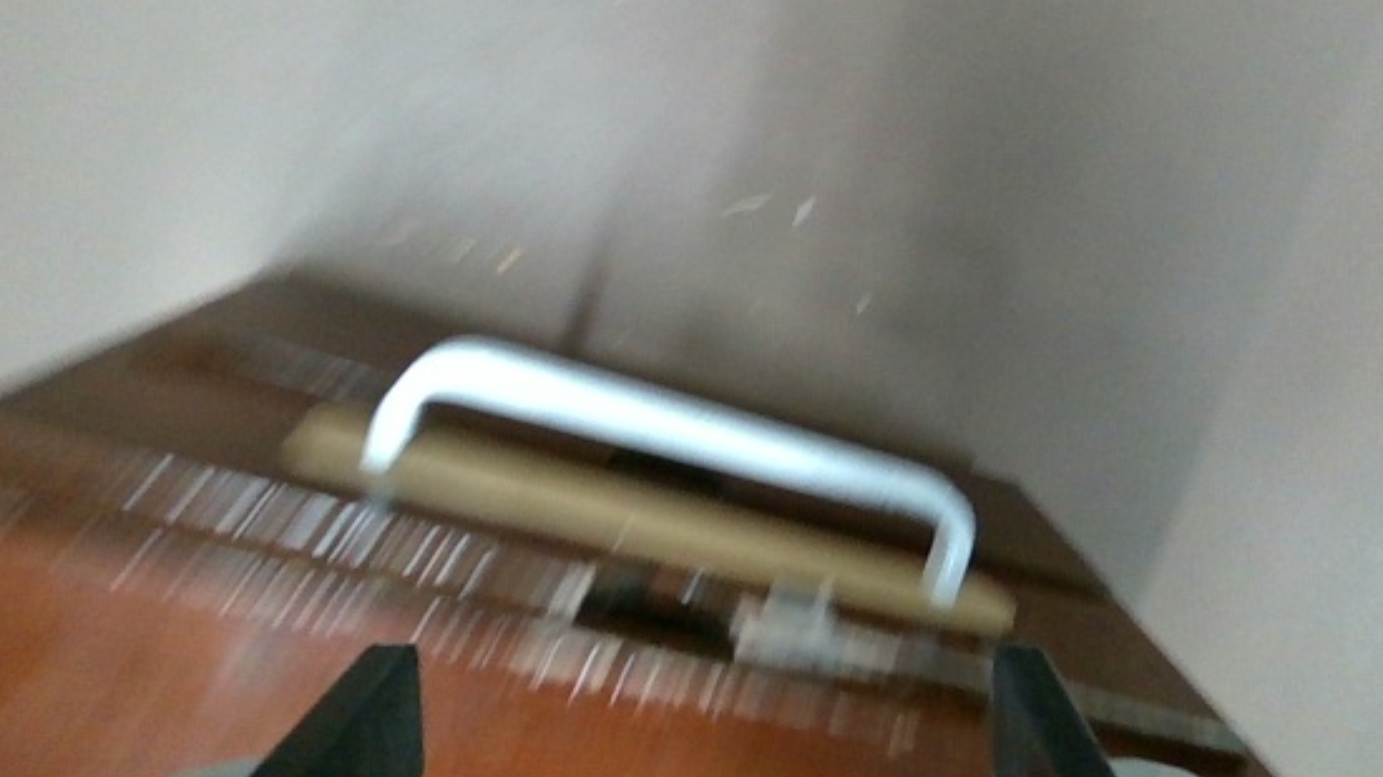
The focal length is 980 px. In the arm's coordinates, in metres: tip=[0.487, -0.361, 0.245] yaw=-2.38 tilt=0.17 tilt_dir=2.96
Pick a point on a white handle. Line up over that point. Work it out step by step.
White handle: pixel (479, 373)
Where the gripper would land: (692, 453)
Gap right in the picture ≈ -0.053 m
Gap up in the picture ≈ 0.026 m
Picture right, in the arm's axes = (cos(yaw), sin(yaw)) = (cos(-2.38), sin(-2.38)) = (-0.724, -0.690)
Picture up, in the arm's axes = (-sin(yaw), cos(yaw)) = (0.690, -0.724)
Move = gap right × picture right + gap up × picture up = -0.053 × (-0.724, -0.690) + 0.026 × (0.690, -0.724) = (0.056, 0.018) m
New position = tip + move = (0.487, -0.361) + (0.056, 0.018) = (0.543, -0.343) m
Length of the move = √(0.056² + 0.018²) = 0.059 m
Lined up to begin with (within 0.02 m)? 0.059 ≥ 0.02, so no
